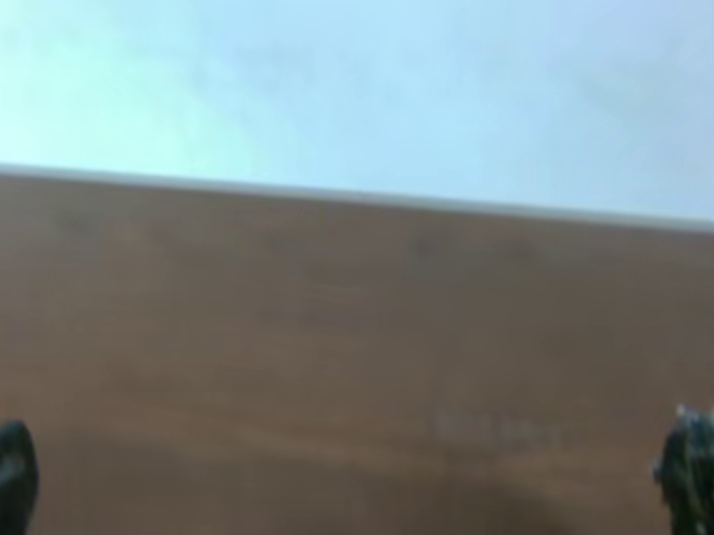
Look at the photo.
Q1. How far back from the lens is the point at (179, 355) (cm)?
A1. Roughly 42.8cm.

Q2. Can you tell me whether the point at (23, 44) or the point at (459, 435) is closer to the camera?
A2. The point at (459, 435).

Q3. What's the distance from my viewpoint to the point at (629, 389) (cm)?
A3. Roughly 42.0cm.

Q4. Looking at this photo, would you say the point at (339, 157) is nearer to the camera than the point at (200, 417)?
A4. No.

